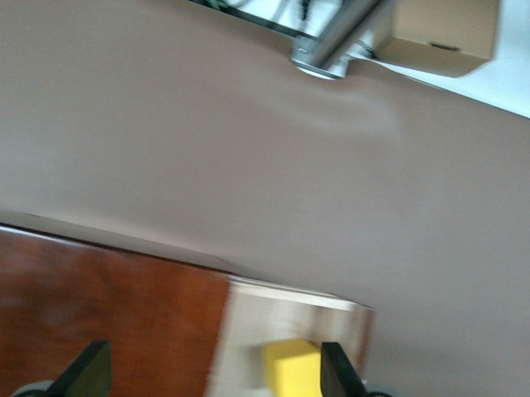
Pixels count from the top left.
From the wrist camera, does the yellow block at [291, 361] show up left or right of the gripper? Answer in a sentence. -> With the gripper as reference, the yellow block at [291, 361] sits to the right.
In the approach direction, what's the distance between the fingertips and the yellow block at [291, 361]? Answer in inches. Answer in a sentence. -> The approach depth from the fingertips to the yellow block at [291, 361] is about 11.0 inches.
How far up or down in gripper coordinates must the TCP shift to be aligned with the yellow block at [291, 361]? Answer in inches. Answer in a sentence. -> The gripper's vertical error to the yellow block at [291, 361], expressed in its own frame, is 5.4 inches down.
